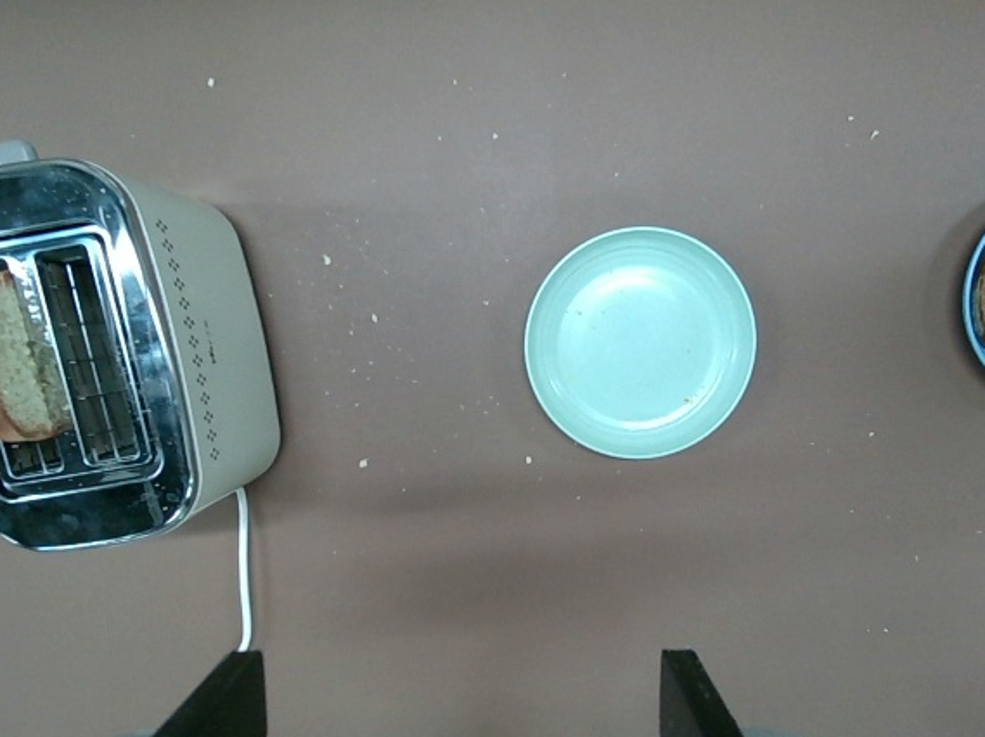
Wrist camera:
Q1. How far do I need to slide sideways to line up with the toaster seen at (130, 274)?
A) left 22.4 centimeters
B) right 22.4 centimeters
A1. A

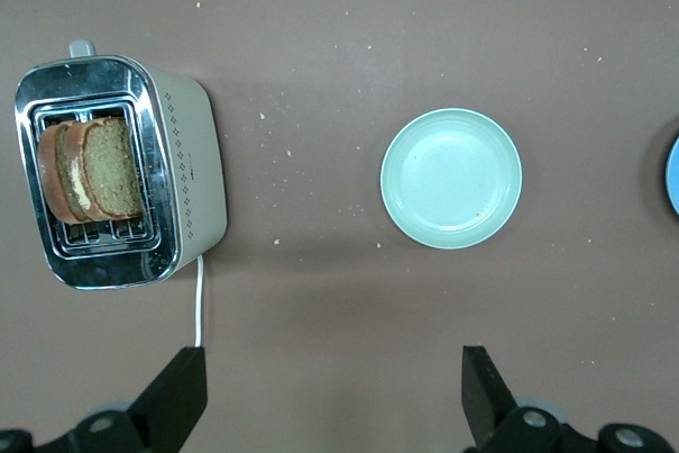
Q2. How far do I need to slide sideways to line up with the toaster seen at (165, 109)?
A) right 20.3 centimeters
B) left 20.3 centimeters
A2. B

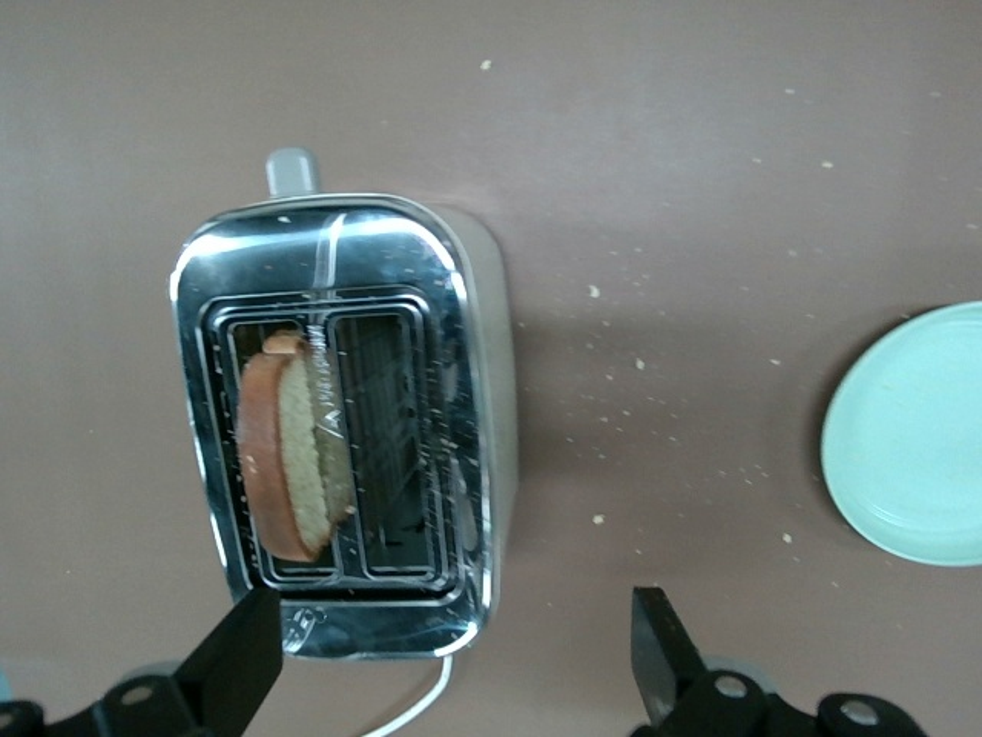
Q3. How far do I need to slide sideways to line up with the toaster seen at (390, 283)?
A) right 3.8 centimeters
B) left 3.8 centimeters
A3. B

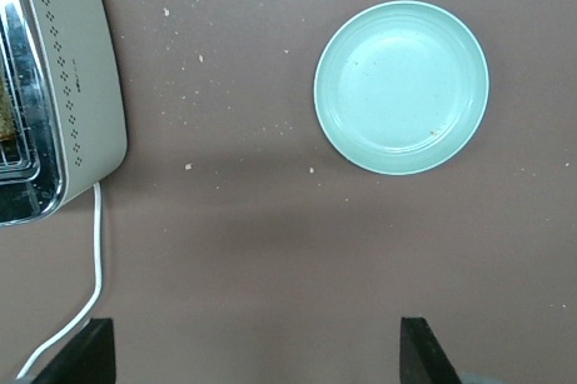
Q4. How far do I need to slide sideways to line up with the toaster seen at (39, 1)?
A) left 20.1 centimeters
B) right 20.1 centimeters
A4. A

